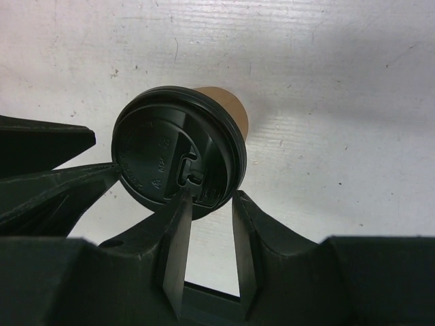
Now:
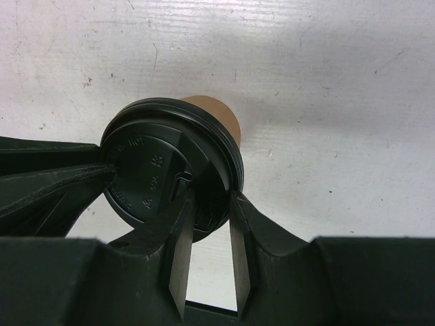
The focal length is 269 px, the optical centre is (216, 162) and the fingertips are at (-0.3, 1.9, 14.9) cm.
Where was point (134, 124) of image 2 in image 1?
[145, 108]
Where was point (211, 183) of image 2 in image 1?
[215, 162]
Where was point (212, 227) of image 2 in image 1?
[215, 204]
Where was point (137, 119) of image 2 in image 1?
[149, 104]
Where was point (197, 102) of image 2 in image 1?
[206, 91]
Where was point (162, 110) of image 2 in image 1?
[171, 96]
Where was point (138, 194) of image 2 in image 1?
[148, 175]
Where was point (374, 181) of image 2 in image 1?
[384, 175]
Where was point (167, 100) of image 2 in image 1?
[178, 88]
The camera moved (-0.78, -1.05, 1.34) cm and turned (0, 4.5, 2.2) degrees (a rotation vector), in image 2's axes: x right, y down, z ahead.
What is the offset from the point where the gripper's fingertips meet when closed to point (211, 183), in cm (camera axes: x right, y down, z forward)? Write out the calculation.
Match in image 1: (215, 162)
Lens distortion: small
With the camera's turn undone = (215, 162) rotated by (0, -4.5, -2.2) degrees = (194, 162)
Parallax in y = 162 - 183 = -21 px
Pixels from centre = 162 - 162 = 0 px
Depth = (focal length * move down - pixels from centre * move ahead) / parallax = (269 * (-1.05) - 0 * 1.34) / (-21) = (-282.45 - 0) / (-21) = -282.45 / (-21) = 13.4 cm
Right of the camera = (x - centre x) * depth / focal length = (211 - 216) * 13.4 / 269 = -0.2 cm
Down from the camera = (y - centre y) * depth / focal length = (183 - 162) * 13.4 / 269 = 1.0 cm
Offset = (right, down, depth) - fingertips = (-0.2, 1.0, 13.4) - (-0.3, 1.9, 14.9) = (0.1, -0.9, -1.5) cm
Between the fingers? maybe
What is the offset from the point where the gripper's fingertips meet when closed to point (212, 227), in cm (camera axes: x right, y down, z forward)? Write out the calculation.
Match in image 1: (215, 204)
Lens distortion: small
With the camera's turn undone = (215, 204) rotated by (0, -4.5, -2.2) degrees = (195, 205)
Parallax in y = 205 - 227 = -22 px
Pixels from centre = 205 - 162 = 43 px
Depth = (focal length * move down - pixels from centre * move ahead) / parallax = (269 * (-1.05) - 43 * 1.34) / (-22) = (-282.45 - 57.62) / (-22) = -340.07 / (-22) = 15.5 cm
Right of the camera = (x - centre x) * depth / focal length = (212 - 216) * 15.5 / 269 = -0.2 cm
Down from the camera = (y - centre y) * depth / focal length = (227 - 162) * 15.5 / 269 = 3.7 cm
Offset = (right, down, depth) - fingertips = (-0.2, 3.7, 15.5) - (-0.3, 1.9, 14.9) = (0.1, 1.8, 0.6) cm
Between the fingers? maybe
